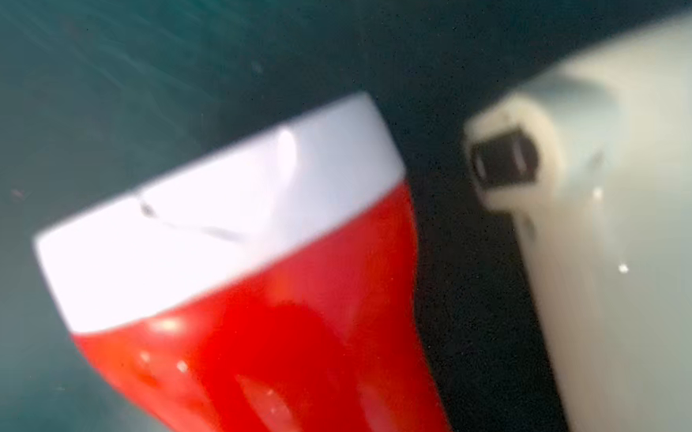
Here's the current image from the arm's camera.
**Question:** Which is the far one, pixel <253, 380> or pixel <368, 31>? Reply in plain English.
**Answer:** Pixel <368, 31>, it's more distant.

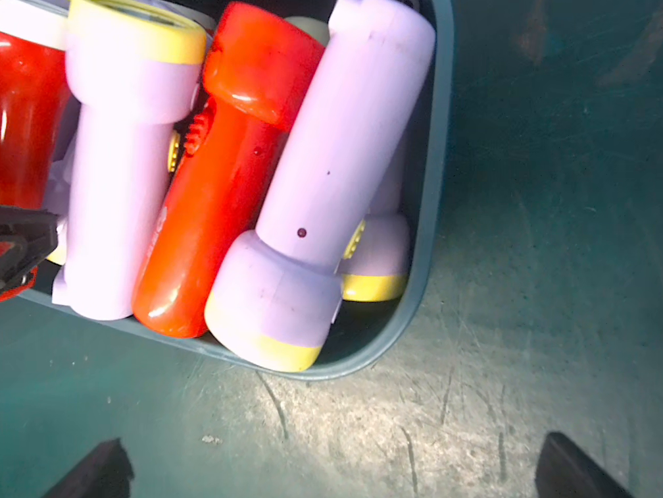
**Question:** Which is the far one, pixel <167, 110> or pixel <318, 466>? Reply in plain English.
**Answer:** Pixel <318, 466>, it's more distant.

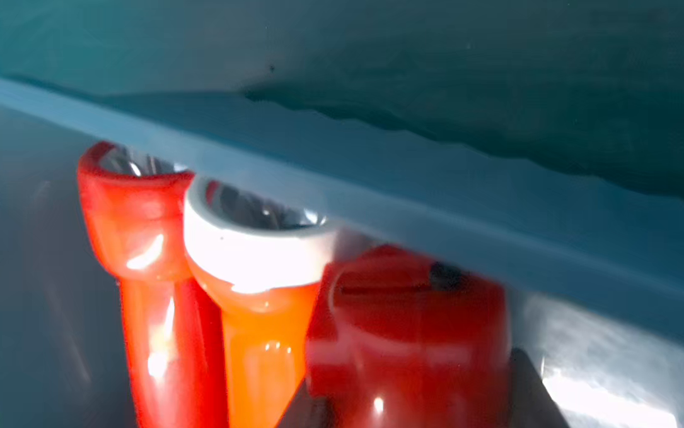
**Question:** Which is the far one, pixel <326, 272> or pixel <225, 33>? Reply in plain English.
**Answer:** Pixel <225, 33>, it's more distant.

